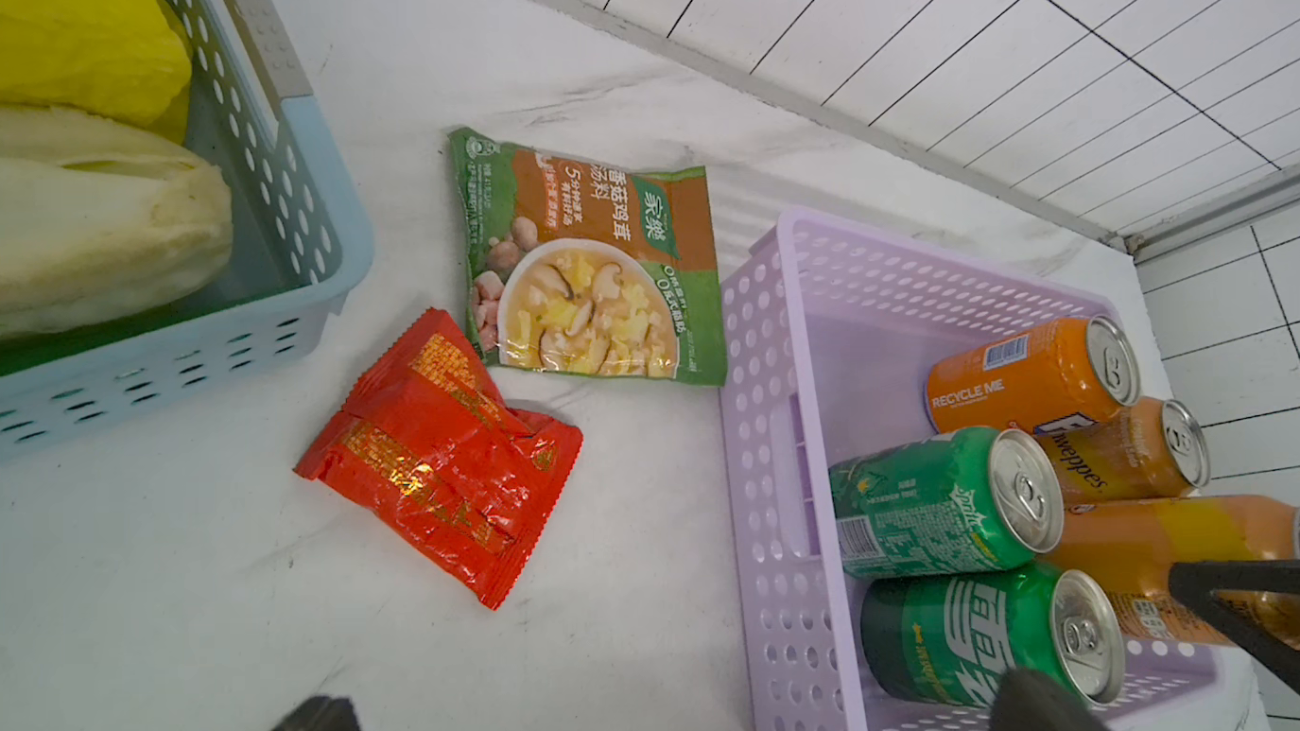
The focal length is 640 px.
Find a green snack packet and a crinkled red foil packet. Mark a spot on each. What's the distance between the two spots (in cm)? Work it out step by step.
Green snack packet: at (592, 241), depth ≈ 34.0 cm
Crinkled red foil packet: at (447, 461), depth ≈ 26.1 cm
Difference across the image ≈ 11.2 cm
Depth difference = 34.0 - 26.1 = 7.9 cm
Distance = √(difference across the image² + depth difference²) = √(11.2² + 7.9²) = 13.7 cm
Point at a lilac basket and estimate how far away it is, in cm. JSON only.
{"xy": [850, 308], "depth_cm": 42.9}
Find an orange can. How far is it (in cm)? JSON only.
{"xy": [1052, 379], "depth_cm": 37.8}
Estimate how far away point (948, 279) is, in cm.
40.1
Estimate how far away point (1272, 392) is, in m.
0.639
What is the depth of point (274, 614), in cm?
23.7
